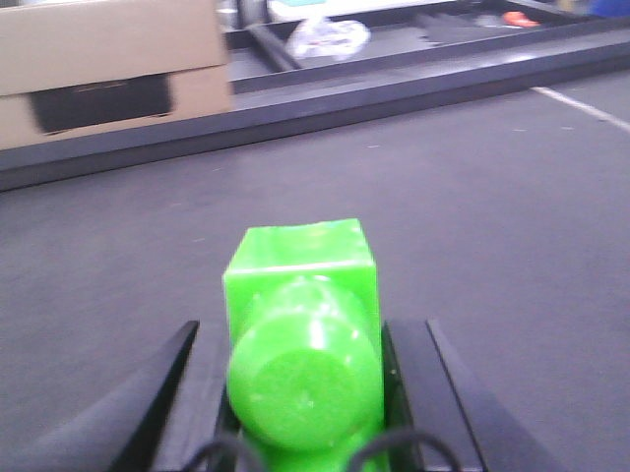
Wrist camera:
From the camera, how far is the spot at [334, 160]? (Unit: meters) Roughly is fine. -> About 0.92 m
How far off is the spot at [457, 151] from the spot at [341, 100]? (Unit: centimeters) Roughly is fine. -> About 25 cm
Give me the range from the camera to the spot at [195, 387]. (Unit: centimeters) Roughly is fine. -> About 10 cm
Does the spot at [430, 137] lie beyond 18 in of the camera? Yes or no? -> Yes
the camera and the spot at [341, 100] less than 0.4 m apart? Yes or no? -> No
